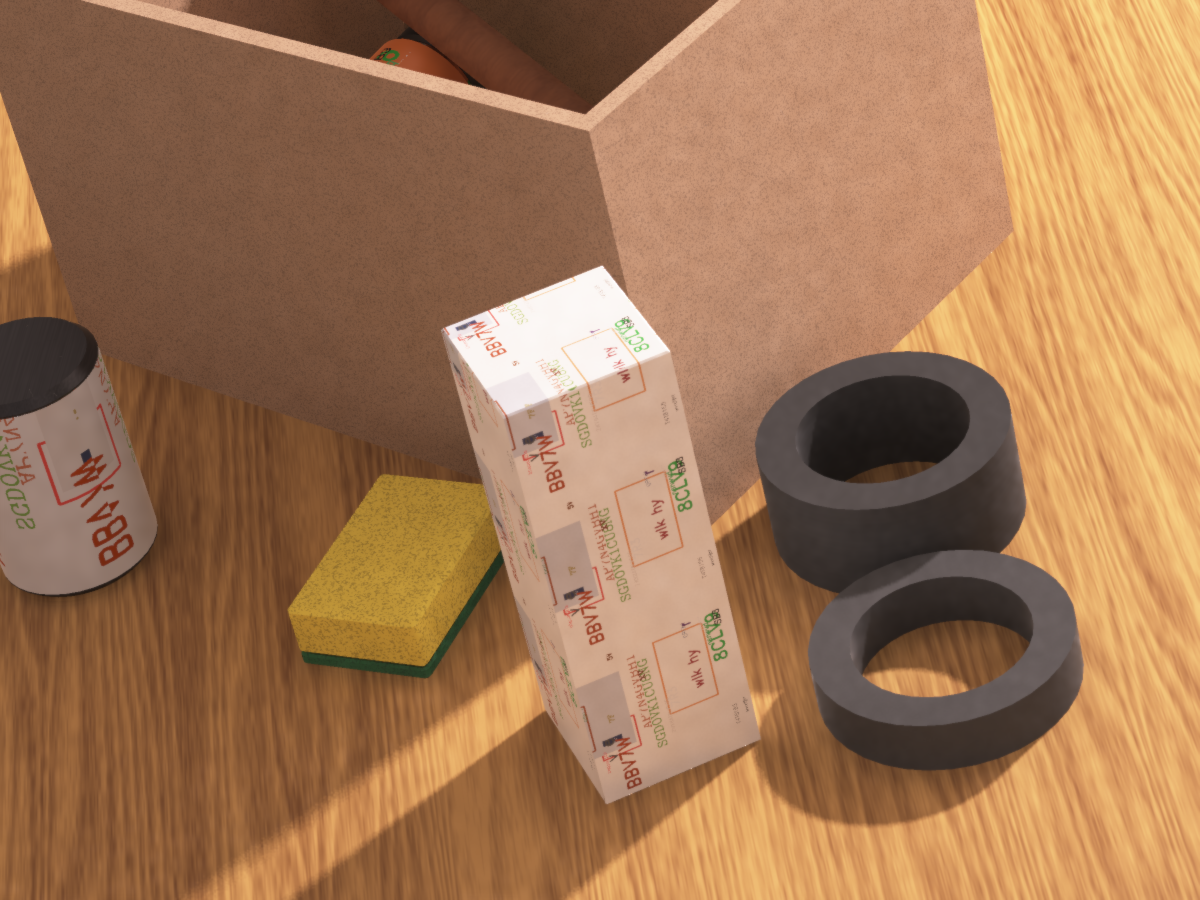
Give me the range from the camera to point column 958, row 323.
6.1 feet
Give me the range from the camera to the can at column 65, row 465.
5.9 feet
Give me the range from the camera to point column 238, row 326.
6.2 feet
